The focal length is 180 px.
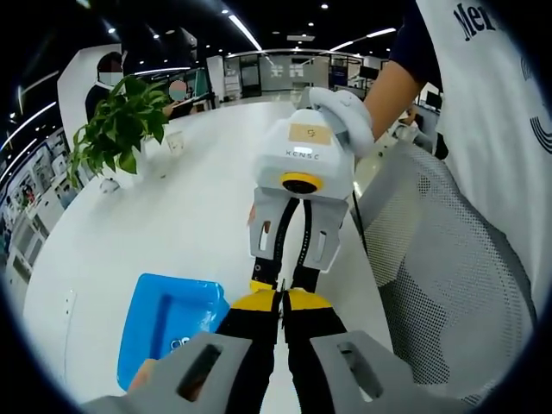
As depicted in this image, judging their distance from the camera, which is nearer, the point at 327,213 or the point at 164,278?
the point at 327,213

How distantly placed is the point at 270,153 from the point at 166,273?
0.259 metres

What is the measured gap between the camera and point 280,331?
17.6cm

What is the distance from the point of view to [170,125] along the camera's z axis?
1133 mm

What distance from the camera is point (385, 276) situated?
0.238 m

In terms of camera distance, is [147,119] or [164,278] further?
[147,119]

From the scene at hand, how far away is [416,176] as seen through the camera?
210mm

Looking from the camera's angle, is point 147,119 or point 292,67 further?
point 292,67

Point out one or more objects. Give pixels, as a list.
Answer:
- mesh chair [431,285]
- potted plant [122,129]

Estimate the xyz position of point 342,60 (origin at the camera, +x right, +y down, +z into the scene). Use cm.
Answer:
(200.0, -463.0, 404.6)

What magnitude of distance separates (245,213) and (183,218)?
13.1cm

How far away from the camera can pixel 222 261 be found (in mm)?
255

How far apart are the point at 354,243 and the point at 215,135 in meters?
0.708

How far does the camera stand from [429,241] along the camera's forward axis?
0.187 metres

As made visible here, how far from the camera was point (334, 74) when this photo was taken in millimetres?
4315

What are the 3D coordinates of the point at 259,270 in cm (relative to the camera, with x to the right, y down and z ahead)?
(-1.8, 5.6, 15.6)

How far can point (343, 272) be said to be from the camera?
0.230 m

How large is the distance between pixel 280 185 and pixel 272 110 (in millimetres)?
1113
